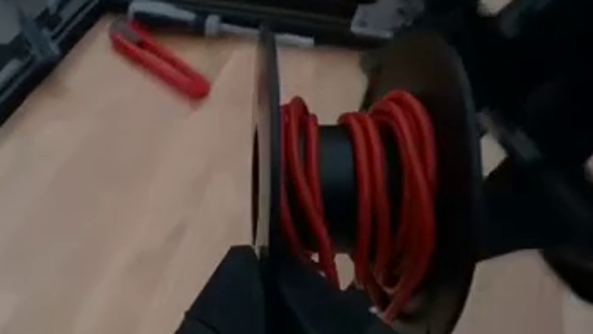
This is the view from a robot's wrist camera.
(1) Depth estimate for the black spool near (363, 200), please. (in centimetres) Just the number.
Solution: 11.9
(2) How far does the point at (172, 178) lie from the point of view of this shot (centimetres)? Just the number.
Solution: 44.3
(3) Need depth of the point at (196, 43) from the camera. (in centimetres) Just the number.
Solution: 57.3
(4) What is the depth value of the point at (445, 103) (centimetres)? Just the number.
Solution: 11.9
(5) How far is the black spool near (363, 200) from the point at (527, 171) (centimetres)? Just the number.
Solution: 8.9
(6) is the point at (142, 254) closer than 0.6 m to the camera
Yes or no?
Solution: yes
